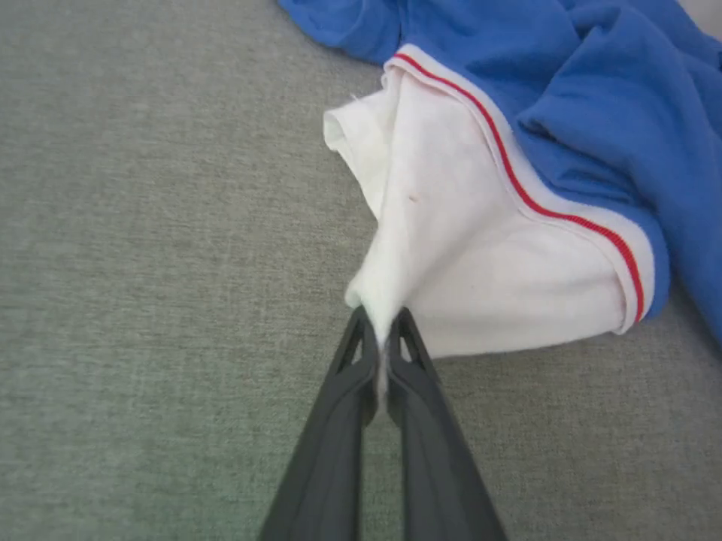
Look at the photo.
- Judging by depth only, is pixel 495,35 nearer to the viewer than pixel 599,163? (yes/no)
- No
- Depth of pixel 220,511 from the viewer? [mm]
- 113 millimeters
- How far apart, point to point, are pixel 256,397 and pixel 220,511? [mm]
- 33 millimeters
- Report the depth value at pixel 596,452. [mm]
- 128 millimeters
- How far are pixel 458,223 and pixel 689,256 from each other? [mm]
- 87 millimeters
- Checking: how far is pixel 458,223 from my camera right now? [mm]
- 120 millimeters
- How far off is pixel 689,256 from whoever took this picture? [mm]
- 122 millimeters
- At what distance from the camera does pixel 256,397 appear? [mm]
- 123 millimeters
